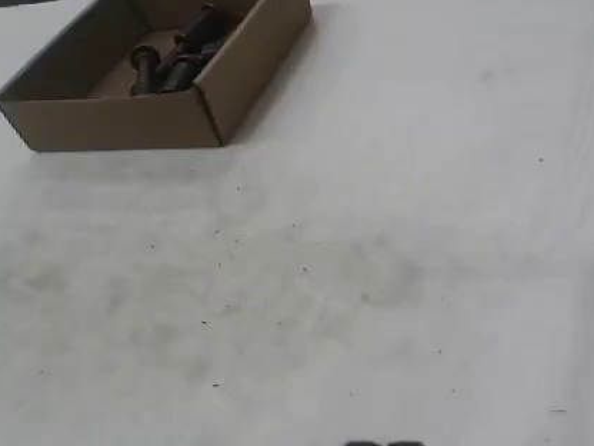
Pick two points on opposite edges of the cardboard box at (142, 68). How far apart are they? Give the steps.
Real size ~ 16.7 cm
Opposite edges: (21, 71), (278, 65)
Size in the image = sqrt((278 - 21)**2 + (71 - 65)**2) = 257 px
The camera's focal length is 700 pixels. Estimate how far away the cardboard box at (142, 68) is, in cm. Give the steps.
Depth = focal length * real size / size in the image = 700 * 16.7 / 257 = 45.5 cm
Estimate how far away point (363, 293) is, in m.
0.301
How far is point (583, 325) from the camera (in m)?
0.262
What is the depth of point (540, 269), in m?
0.286
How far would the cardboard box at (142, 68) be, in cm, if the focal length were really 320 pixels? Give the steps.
Depth = focal length * real size / size in the image = 320 * 16.7 / 257 = 20.8 cm
